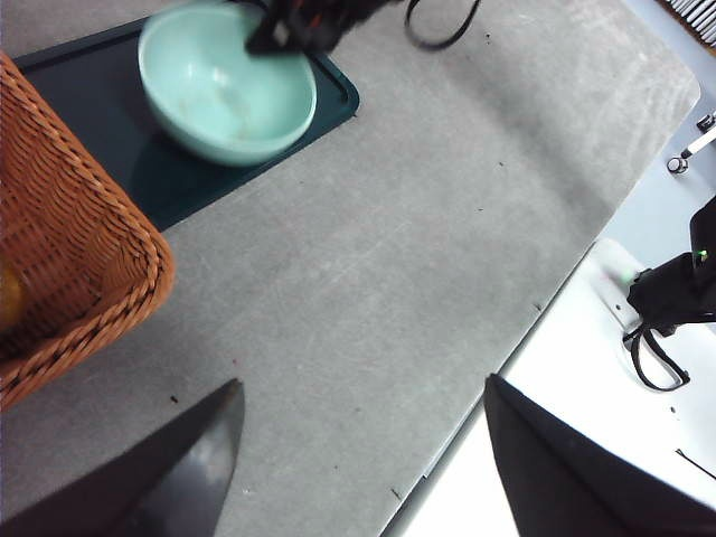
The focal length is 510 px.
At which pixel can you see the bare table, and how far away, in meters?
(369, 257), 0.421 meters

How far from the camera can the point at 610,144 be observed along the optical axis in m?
0.638

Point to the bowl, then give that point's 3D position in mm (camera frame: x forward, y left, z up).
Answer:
(227, 83), at (413, 112, 151)

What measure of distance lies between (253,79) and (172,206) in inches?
4.97

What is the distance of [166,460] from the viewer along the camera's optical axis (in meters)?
0.085

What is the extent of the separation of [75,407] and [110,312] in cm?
7.3

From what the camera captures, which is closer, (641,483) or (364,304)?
(641,483)

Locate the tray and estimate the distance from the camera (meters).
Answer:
(179, 168), 0.384 meters

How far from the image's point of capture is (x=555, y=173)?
22.39 inches

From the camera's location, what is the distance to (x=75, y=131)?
0.363 meters

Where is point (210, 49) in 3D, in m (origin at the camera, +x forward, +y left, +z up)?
(0.396, 0.121, 0.170)

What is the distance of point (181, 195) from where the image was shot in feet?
1.228

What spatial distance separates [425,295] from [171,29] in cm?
27.7

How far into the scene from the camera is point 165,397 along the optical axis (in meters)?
0.316

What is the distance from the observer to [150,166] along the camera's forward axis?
37.5 centimetres

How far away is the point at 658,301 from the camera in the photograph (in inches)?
19.25

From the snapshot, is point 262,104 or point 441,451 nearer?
point 441,451

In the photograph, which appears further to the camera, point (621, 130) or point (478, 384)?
point (621, 130)

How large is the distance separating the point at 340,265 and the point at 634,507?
343 millimetres

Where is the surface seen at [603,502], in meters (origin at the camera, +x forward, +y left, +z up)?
(0.072, -0.033, -0.033)
